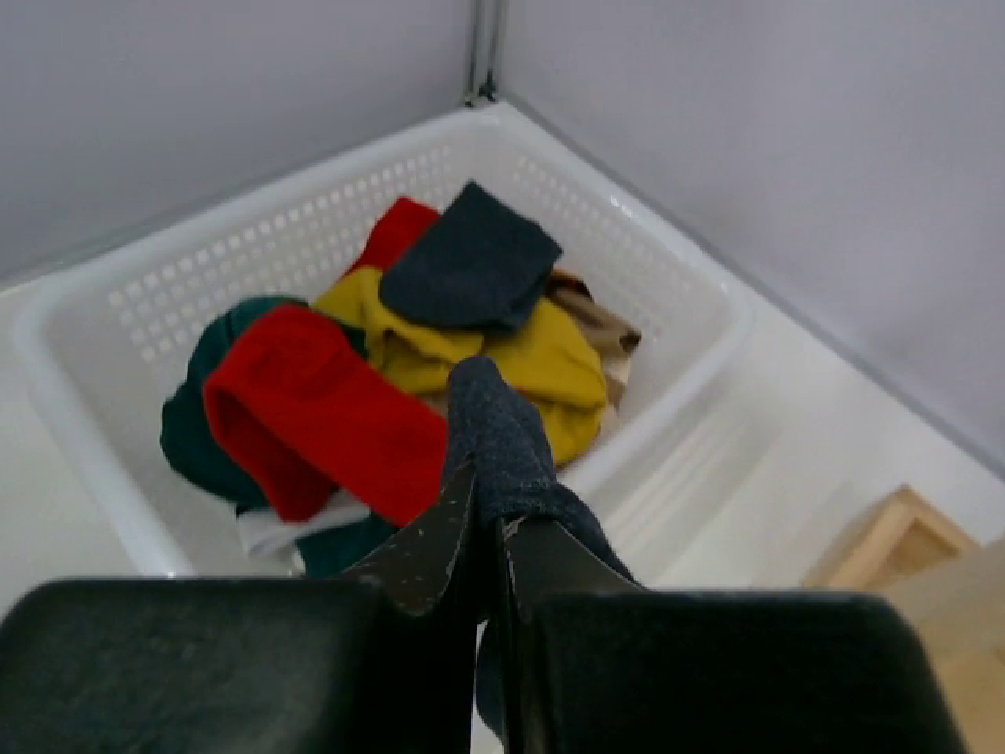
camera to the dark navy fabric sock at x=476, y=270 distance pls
It's about 36 centimeters away.
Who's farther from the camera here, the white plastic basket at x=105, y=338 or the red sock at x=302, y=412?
The white plastic basket is further.
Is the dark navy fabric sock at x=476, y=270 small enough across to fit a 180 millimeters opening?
Yes
